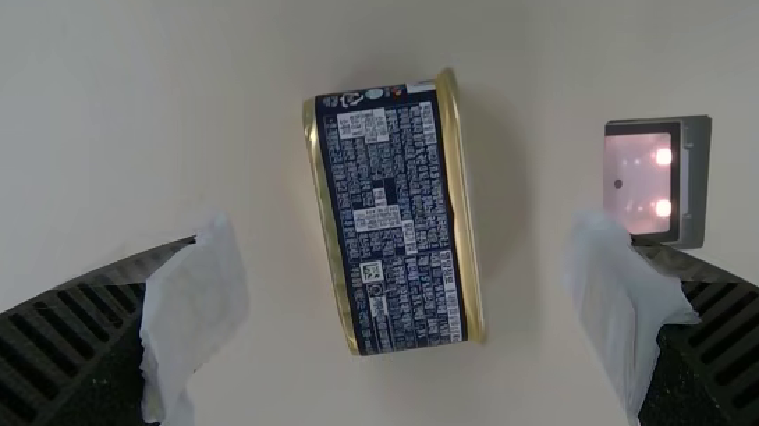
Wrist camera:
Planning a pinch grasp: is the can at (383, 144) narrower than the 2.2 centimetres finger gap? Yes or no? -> No.
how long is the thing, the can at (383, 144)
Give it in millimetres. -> 90 millimetres end to end.
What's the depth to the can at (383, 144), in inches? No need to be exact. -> Approximately 7 inches.
